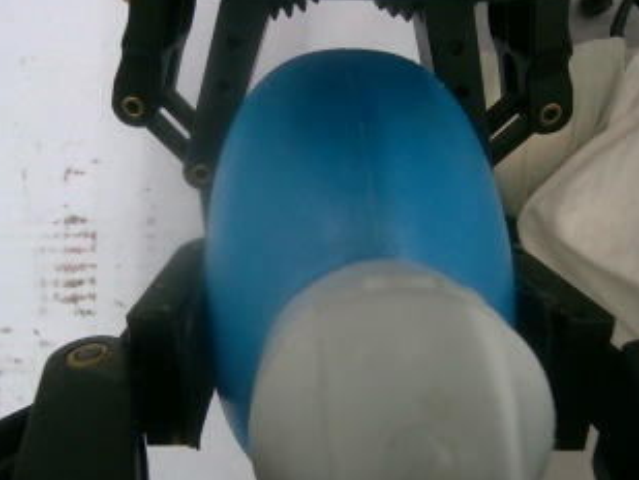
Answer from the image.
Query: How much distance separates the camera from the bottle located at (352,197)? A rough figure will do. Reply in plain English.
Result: 64 mm.
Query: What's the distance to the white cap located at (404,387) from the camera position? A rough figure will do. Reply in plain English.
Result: Somewhere near 49 mm.
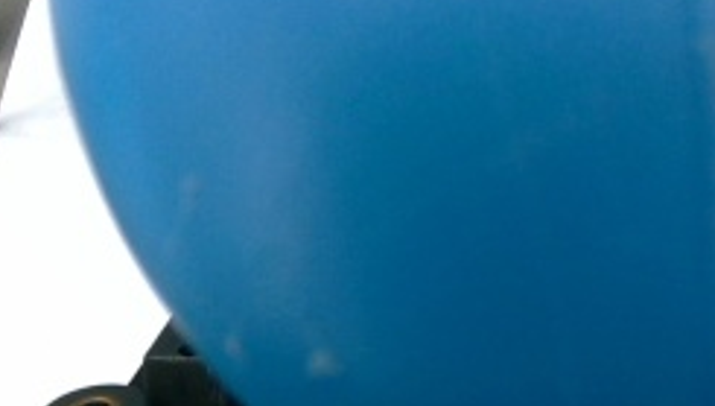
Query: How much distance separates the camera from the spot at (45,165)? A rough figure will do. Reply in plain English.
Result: 325 mm.
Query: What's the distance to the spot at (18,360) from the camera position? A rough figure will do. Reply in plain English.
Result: Somewhere near 216 mm.
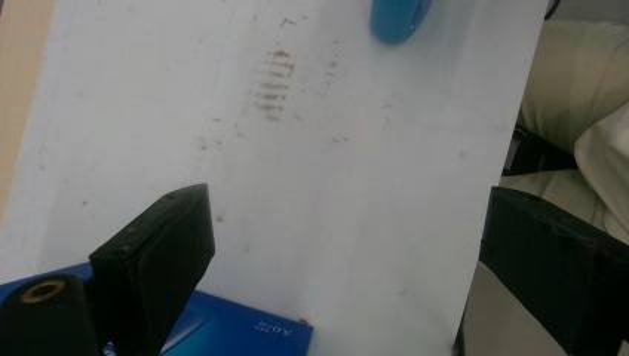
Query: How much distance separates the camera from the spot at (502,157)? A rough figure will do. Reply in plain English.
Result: 304 mm.
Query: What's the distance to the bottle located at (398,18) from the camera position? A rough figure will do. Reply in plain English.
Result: Somewhere near 272 mm.
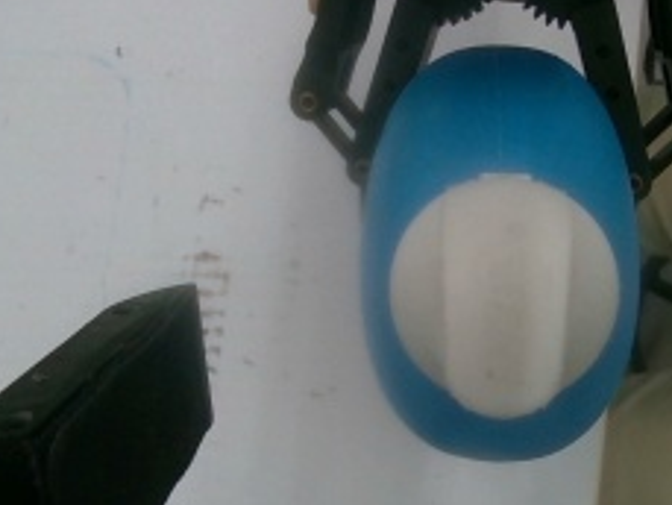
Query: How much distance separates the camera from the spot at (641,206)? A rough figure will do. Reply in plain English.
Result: 490 mm.
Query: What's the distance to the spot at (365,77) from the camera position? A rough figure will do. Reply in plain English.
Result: Somewhere near 378 mm.
